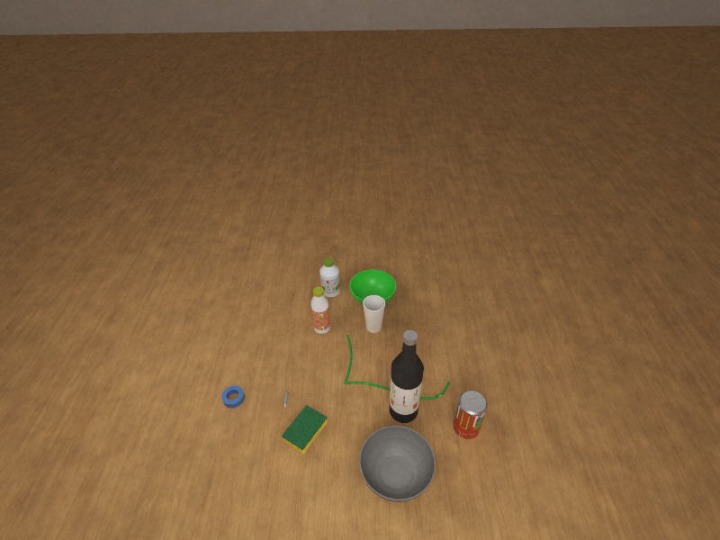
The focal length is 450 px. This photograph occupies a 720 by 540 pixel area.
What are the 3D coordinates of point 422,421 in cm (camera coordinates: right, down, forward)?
(16.0, 38.8, 115.0)

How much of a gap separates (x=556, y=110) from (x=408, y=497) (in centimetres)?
237.2

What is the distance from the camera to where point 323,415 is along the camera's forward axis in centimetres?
113.8

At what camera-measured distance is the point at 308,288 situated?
1.521 metres

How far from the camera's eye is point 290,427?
1115 mm

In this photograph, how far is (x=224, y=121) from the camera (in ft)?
8.345

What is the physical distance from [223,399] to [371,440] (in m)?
0.411

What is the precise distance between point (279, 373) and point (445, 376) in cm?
46.4

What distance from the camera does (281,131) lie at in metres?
2.428

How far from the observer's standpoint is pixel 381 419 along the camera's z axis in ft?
3.791

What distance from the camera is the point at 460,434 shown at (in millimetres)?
1106

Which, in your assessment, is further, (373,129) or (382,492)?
(373,129)

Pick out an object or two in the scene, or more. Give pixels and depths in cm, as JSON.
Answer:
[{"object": "can", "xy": [470, 414], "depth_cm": 103.5}, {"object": "bowl", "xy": [397, 463], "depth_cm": 106.6}]

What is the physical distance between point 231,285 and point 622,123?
2240 millimetres

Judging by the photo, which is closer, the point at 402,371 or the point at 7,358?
the point at 402,371

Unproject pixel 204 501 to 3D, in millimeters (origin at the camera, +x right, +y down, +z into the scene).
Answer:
(-350, 522, 1012)

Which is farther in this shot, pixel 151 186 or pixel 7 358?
pixel 151 186

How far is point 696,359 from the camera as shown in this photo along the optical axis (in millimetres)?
1281
